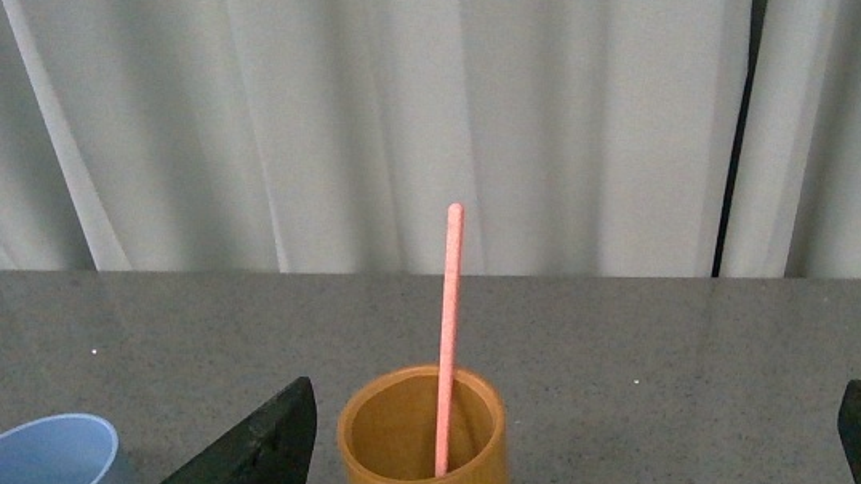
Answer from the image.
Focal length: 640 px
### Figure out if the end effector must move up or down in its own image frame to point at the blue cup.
Down

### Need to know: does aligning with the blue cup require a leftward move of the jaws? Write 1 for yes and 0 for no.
1

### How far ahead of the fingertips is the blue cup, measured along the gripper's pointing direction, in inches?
6.5 inches

